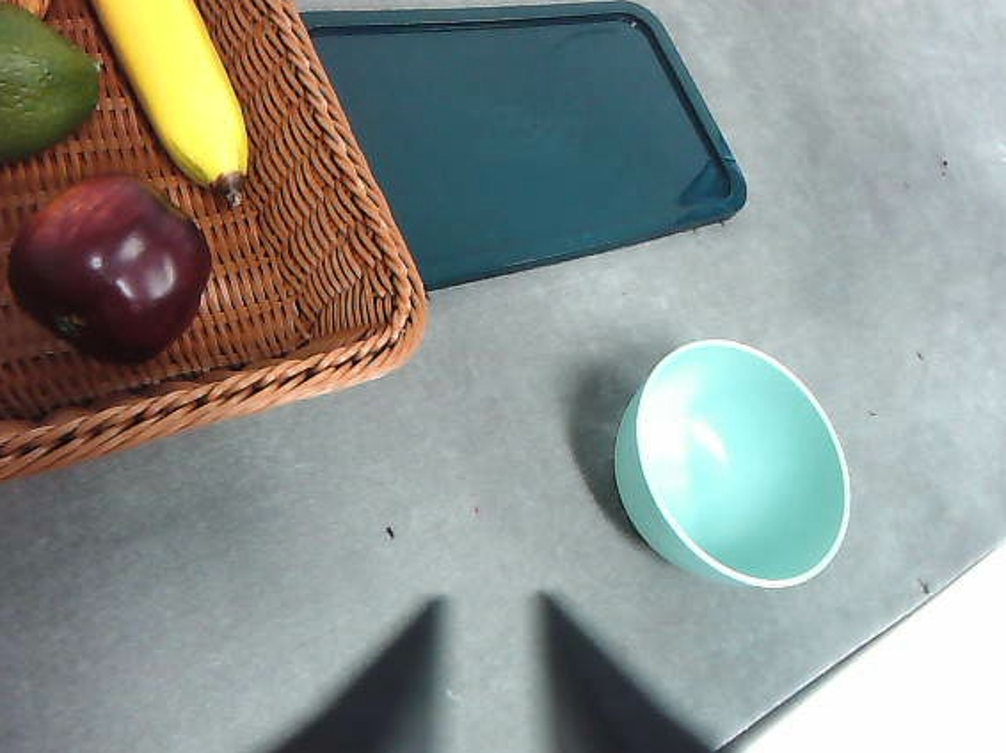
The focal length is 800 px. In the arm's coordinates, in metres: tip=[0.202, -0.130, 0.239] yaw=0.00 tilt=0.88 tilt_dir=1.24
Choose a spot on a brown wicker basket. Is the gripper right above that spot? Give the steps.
Brown wicker basket: at (324, 299)
Where the gripper would land: (290, 743)
Error right in the image ≈ -0.009 m (as if seen from straight overhead; perspective puts the point's pixel right of the landing spot)
Error up in the image ≈ 0.177 m
Image right, in the arm's axes = (cos(yaw), sin(yaw)) = (cos(0.00), sin(0.00)) = (1.000, 0.000)
Image up, in the arm's axes = (-sin(yaw), cos(yaw)) = (0.000, 1.000)
Move = error right × image right + error up × image up = -0.009 × (1.000, 0.000) + 0.177 × (0.000, 1.000) = (-0.009, 0.177) m
New position = tip + move = (0.202, -0.130) + (-0.009, 0.177) = (0.193, 0.047) m
Distance to move = √((-0.009)² + 0.177²) = 0.177 m
Lined up (within 0.02 m)? 0.177 ≥ 0.02, so no
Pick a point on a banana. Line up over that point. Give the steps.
Banana: at (180, 77)
Where the gripper would land: (290, 743)
Error right in the image ≈ -0.079 m
Error up in the image ≈ 0.246 m
Image right, in the arm's axes = (cos(yaw), sin(yaw)) = (cos(0.00), sin(0.00)) = (1.000, 0.000)
Image up, in the arm's axes = (-sin(yaw), cos(yaw)) = (0.000, 1.000)
Move = error right × image right + error up × image up = -0.079 × (1.000, 0.000) + 0.246 × (0.000, 1.000) = (-0.079, 0.246) m
New position = tip + move = (0.202, -0.130) + (-0.079, 0.246) = (0.123, 0.116) m
Distance to move = √((-0.079)² + 0.246²) = 0.258 m
Lined up to begin with (within 0.02 m)? 0.258 ≥ 0.02, so no
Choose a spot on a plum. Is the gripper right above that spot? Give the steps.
Plum: at (112, 267)
Where the gripper would land: (290, 743)
Error right in the image ≈ -0.085 m
Error up in the image ≈ 0.143 m
Image right, in the arm's axes = (cos(yaw), sin(yaw)) = (cos(0.00), sin(0.00)) = (1.000, 0.000)
Image up, in the arm's axes = (-sin(yaw), cos(yaw)) = (0.000, 1.000)
Move = error right × image right + error up × image up = -0.085 × (1.000, 0.000) + 0.143 × (0.000, 1.000) = (-0.085, 0.143) m
New position = tip + move = (0.202, -0.130) + (-0.085, 0.143) = (0.117, 0.013) m
Distance to move = √((-0.085)² + 0.143²) = 0.166 m
Lined up (within 0.02 m)? 0.166 ≥ 0.02, so no
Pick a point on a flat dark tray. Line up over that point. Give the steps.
Flat dark tray: at (516, 141)
Where the gripper would land: (290, 743)
Error right in the image ≈ 0.090 m
Error up in the image ≈ 0.318 m
Image right, in the arm's axes = (cos(yaw), sin(yaw)) = (cos(0.00), sin(0.00)) = (1.000, 0.000)
Image up, in the arm's axes = (-sin(yaw), cos(yaw)) = (0.000, 1.000)
Move = error right × image right + error up × image up = 0.090 × (1.000, 0.000) + 0.318 × (0.000, 1.000) = (0.090, 0.318) m
New position = tip + move = (0.202, -0.130) + (0.090, 0.318) = (0.292, 0.188) m
Distance to move = √(0.090² + 0.318²) = 0.330 m
Lined up to begin with (within 0.02 m)? 0.330 ≥ 0.02, so no
